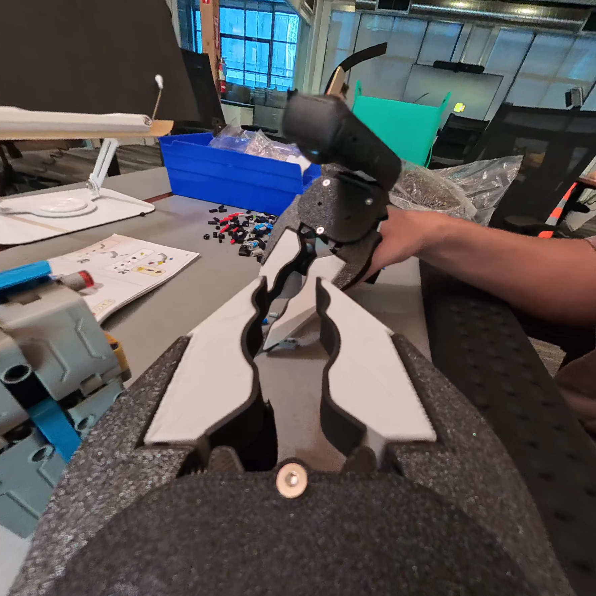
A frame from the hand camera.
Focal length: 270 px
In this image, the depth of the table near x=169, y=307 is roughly 27.7 cm.
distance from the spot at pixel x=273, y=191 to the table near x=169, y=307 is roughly 33.3 cm
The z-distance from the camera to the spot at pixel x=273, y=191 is 51.7 cm.
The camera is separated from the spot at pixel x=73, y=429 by 11.3 cm.
